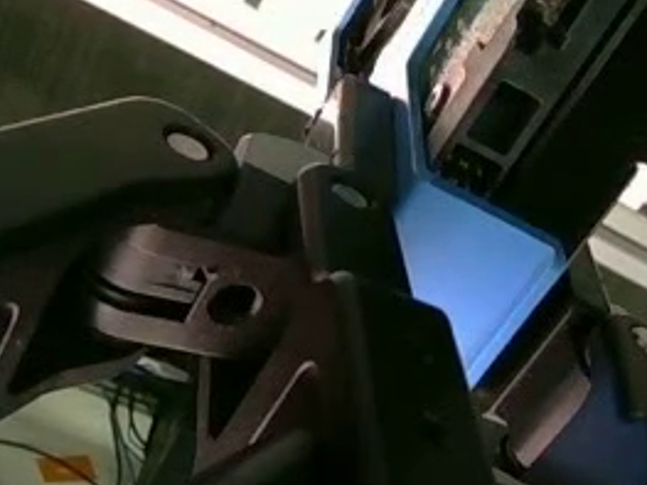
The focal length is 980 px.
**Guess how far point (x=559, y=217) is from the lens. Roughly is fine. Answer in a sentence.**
Measured from the camera, point (x=559, y=217) is 13 cm away.

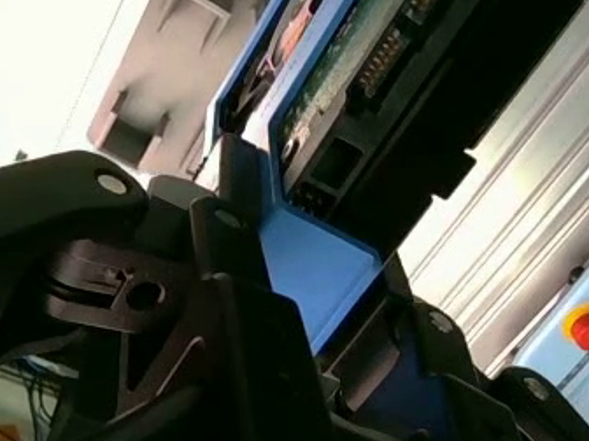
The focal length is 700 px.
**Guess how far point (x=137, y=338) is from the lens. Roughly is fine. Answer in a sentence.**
Measured from the camera, point (x=137, y=338) is 11 cm away.

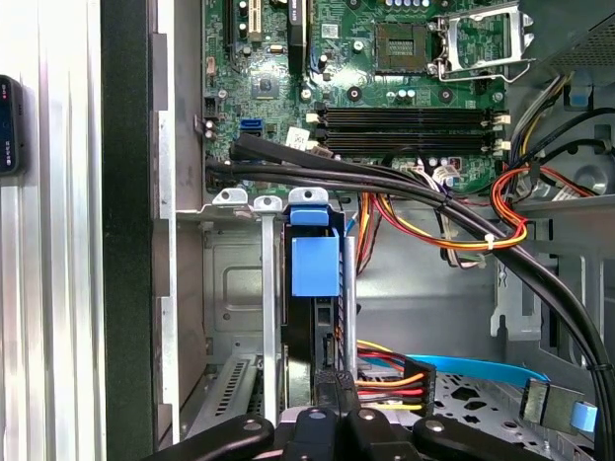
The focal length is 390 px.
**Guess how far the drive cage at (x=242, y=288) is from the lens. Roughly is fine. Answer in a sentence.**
Measured from the camera, the drive cage at (x=242, y=288) is 33 cm away.

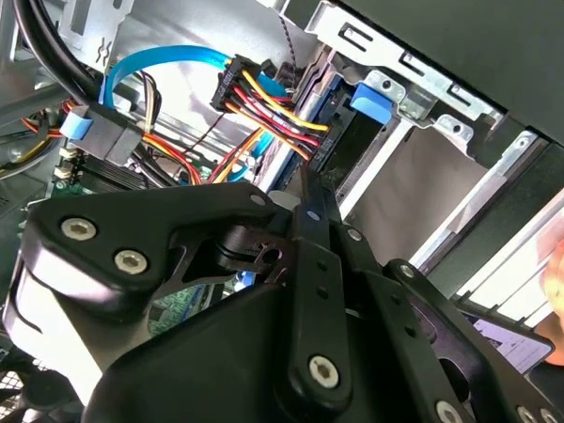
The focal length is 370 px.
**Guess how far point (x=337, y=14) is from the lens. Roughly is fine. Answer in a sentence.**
Measured from the camera, point (x=337, y=14) is 13 cm away.

